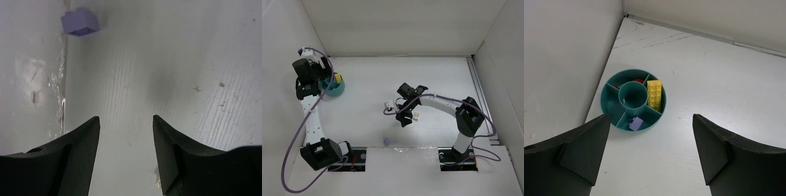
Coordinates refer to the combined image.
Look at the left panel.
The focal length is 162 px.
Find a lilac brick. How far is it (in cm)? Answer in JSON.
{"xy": [80, 22], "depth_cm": 18.3}
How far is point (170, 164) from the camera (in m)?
0.085
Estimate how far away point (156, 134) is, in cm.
13.2
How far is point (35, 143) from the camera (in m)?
0.290
